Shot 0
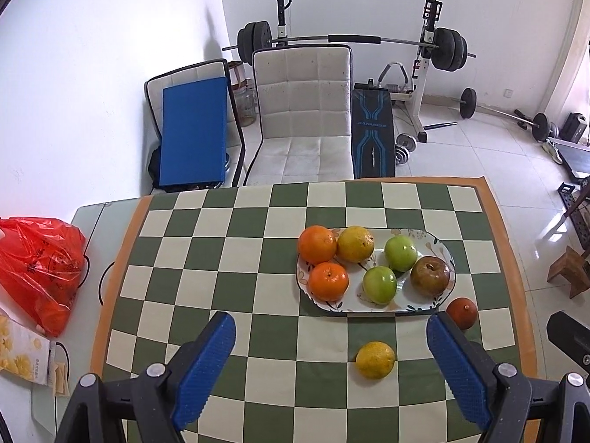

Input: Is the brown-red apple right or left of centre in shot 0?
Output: right
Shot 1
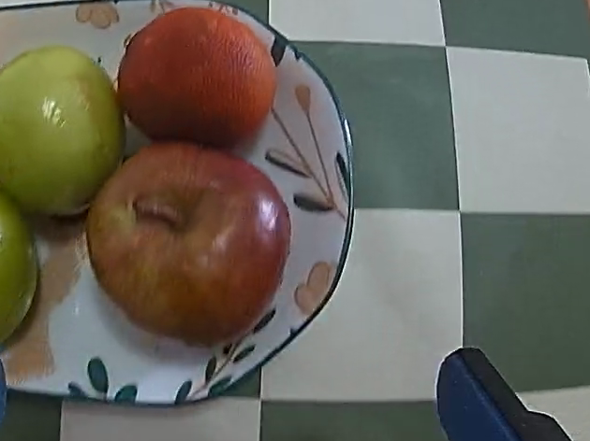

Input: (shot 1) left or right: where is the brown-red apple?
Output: left
